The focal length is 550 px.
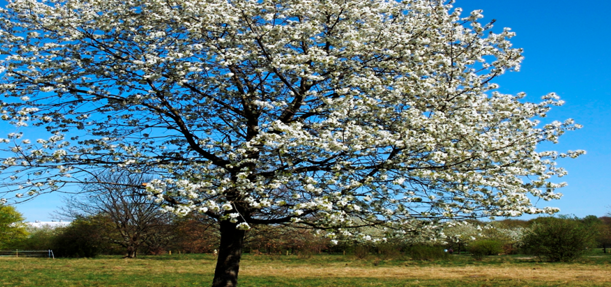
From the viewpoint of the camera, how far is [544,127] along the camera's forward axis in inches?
483

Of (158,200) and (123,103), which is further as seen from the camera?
(123,103)

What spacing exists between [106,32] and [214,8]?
300 centimetres

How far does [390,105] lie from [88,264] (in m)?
33.2

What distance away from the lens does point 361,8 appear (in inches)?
462

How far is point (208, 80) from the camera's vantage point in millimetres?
11731

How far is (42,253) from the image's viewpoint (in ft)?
189

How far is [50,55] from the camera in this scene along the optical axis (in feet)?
39.5

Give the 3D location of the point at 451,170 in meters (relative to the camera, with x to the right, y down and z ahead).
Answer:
(2.92, 0.53, 11.13)

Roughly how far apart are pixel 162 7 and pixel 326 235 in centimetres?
590

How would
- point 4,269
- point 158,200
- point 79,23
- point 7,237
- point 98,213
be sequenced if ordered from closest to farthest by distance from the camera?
1. point 158,200
2. point 79,23
3. point 4,269
4. point 98,213
5. point 7,237

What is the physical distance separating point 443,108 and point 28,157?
8985 millimetres

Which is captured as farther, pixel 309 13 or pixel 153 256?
pixel 153 256

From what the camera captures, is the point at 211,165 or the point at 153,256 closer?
the point at 211,165

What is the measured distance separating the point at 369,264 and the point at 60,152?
33142 millimetres

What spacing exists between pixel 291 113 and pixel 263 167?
167 cm

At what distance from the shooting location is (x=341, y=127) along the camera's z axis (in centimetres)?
1089

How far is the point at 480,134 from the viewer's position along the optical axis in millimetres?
10762

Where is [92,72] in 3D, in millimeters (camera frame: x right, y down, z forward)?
(-4836, -1614, 12231)

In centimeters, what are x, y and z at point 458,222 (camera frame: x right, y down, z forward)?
(322, 165, 1174)

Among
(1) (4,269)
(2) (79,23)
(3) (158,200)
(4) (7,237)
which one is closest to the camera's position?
(3) (158,200)

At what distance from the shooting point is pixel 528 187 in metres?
11.6

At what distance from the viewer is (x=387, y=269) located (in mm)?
37820
